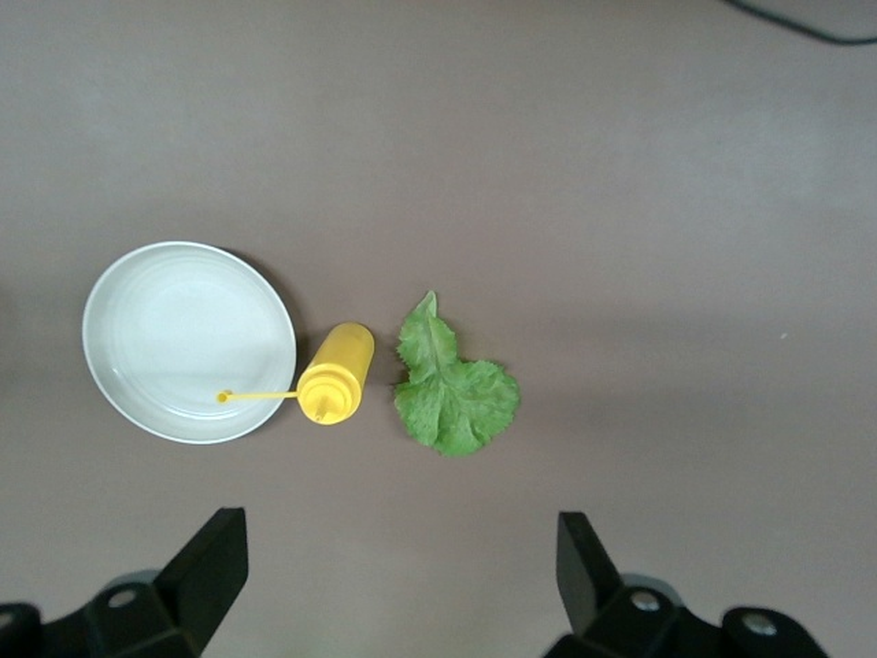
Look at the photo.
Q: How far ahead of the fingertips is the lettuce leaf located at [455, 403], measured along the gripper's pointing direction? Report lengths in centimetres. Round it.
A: 36 cm
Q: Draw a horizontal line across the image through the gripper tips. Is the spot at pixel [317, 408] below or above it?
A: above
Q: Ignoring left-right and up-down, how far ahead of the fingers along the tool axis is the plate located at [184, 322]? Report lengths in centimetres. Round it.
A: 36 cm
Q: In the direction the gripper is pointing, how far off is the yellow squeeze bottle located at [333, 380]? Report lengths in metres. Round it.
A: 0.22 m
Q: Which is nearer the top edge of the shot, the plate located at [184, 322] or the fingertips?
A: the plate located at [184, 322]
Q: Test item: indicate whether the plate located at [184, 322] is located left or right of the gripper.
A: left
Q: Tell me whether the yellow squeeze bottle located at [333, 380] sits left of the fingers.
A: yes
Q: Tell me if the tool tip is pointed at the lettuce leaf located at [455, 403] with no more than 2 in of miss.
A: no
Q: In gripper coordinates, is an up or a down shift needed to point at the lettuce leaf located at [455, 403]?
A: down
